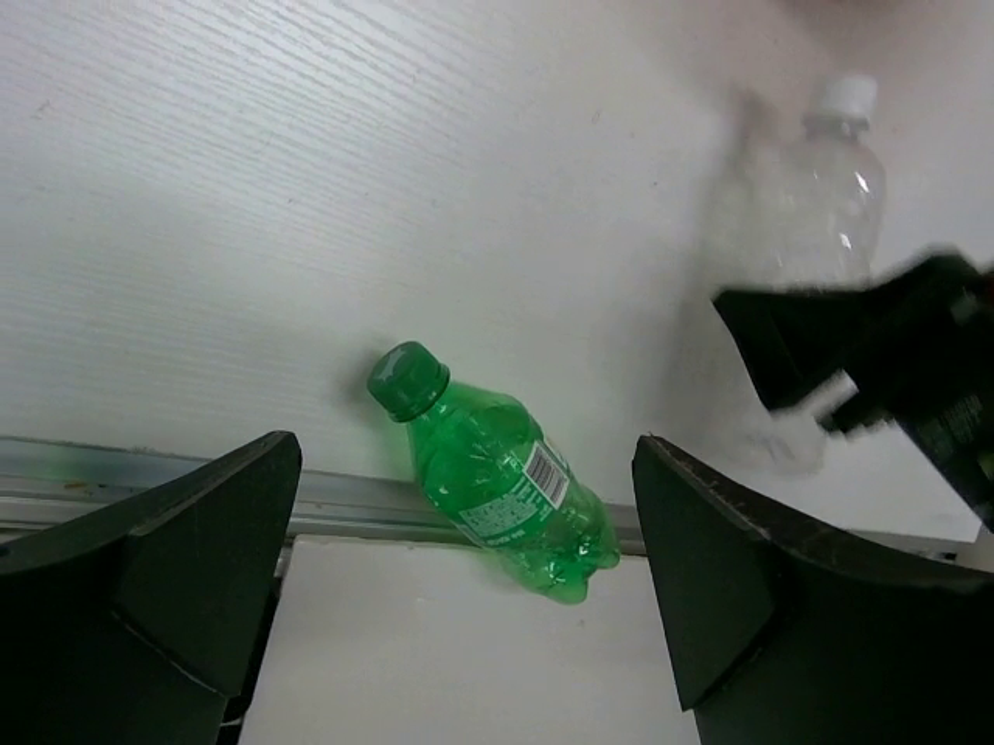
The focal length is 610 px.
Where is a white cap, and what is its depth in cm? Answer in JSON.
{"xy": [847, 97], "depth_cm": 36.3}
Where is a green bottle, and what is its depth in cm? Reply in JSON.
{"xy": [491, 472], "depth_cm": 25.9}
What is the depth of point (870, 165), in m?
0.413
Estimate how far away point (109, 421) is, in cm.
23.5
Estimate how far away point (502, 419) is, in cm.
26.6
